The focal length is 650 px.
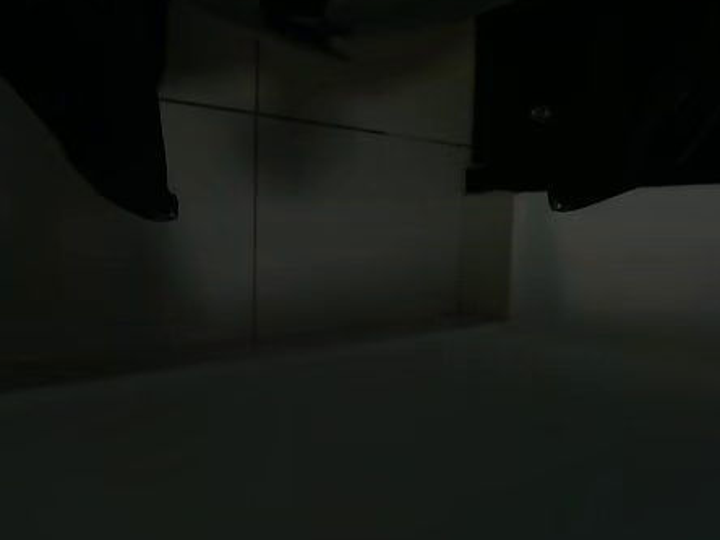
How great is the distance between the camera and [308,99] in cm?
72.9

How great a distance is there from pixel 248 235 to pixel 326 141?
0.489 ft

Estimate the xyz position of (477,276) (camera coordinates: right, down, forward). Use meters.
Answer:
(0.158, 0.009, 0.894)

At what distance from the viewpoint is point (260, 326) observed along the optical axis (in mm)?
705

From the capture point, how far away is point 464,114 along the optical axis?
876 millimetres

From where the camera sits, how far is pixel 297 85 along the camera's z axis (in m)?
0.718

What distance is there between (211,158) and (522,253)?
0.440 m

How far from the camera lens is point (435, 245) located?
849mm

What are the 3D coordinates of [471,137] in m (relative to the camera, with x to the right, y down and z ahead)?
(0.148, -0.179, 0.887)

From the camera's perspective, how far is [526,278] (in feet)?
2.864

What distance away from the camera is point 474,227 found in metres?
0.893

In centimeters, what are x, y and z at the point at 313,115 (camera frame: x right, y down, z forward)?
(-5.4, -17.5, 73.4)

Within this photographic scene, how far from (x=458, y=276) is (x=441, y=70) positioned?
271 millimetres

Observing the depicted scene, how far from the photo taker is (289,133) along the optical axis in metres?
0.712

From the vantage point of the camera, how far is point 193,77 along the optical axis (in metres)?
0.641
